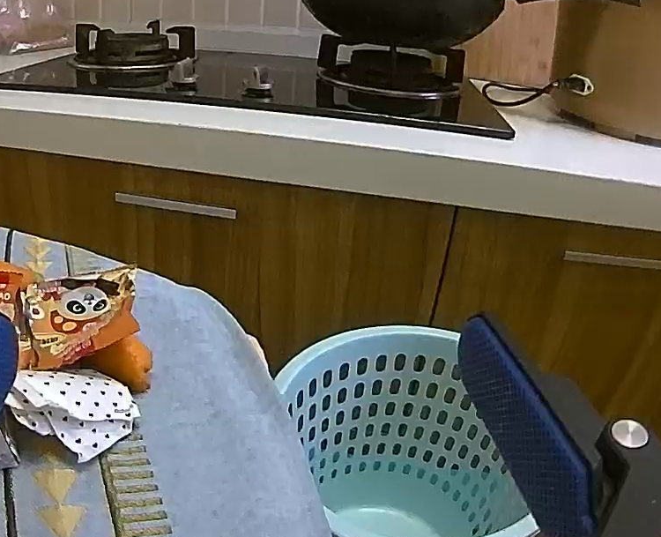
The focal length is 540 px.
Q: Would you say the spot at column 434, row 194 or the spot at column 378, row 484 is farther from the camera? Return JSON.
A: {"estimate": "spot at column 378, row 484"}
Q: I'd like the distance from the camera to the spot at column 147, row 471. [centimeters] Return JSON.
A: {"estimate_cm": 29.9}
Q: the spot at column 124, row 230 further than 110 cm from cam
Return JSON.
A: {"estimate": false}
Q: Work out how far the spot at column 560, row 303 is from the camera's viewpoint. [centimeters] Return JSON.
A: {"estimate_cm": 59.1}
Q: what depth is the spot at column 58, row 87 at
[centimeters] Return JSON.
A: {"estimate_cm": 60.6}
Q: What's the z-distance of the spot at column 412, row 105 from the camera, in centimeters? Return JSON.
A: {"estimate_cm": 65.9}
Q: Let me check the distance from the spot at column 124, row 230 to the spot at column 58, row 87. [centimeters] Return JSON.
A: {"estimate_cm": 21.3}
